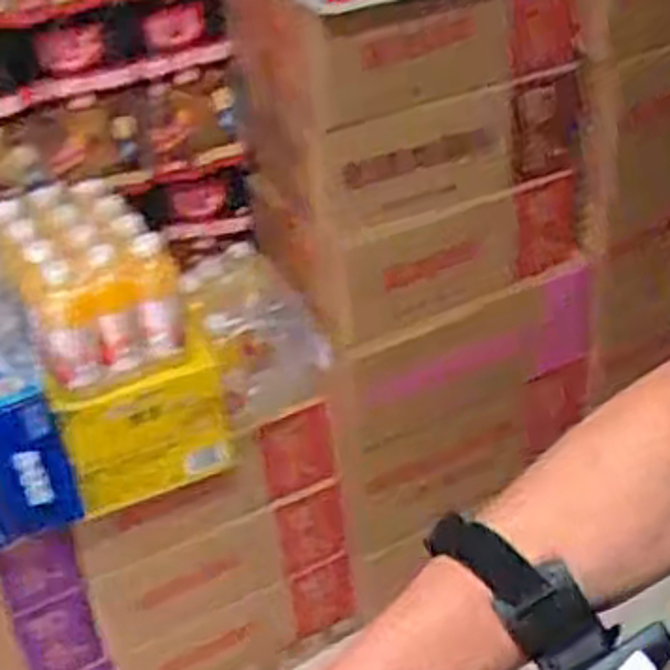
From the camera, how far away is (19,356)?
4.080 ft

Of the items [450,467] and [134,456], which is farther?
[450,467]

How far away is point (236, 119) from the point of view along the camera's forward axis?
4.726ft

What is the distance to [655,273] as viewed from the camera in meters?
1.620

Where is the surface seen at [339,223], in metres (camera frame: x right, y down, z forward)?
(0.008, -0.137, 1.389)

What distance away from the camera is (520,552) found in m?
0.466

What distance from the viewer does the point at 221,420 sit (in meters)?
1.400

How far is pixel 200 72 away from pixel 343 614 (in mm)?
832

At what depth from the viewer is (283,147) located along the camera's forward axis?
1.428 meters

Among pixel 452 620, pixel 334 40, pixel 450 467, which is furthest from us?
pixel 450 467

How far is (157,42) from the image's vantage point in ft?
4.418

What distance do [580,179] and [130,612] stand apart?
0.840 m

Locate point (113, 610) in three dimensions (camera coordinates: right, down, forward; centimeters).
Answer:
(-29.2, 36.8, 149.5)

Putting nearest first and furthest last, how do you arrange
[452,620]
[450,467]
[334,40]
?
[452,620] < [334,40] < [450,467]

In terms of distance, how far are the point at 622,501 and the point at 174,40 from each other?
3.391 ft

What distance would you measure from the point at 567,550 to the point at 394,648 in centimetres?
8.4

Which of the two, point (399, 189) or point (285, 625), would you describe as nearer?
point (399, 189)

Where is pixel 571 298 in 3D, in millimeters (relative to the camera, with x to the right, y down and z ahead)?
(337, -52, 1566)

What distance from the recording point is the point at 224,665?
1.628m

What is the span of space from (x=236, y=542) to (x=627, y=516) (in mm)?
1126

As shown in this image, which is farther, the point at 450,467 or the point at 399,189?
the point at 450,467

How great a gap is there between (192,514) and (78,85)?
21.79 inches

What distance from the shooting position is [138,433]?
1342mm
